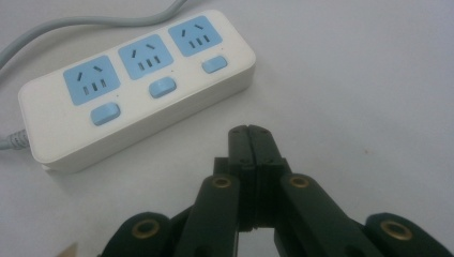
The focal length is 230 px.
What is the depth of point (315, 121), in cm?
18.8
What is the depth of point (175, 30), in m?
0.187
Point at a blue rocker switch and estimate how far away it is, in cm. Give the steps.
Pixel: (163, 87)
Opposite edges: (150, 93), (174, 81)
Apparent size = sqrt((174 - 150)^2 + (93 - 81)^2) = 27 px
True size ≈ 1.9 cm
Depth = focal length * true size / apparent size = 230 * 1.9 / 27 = 16.2 cm
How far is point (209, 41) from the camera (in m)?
0.183
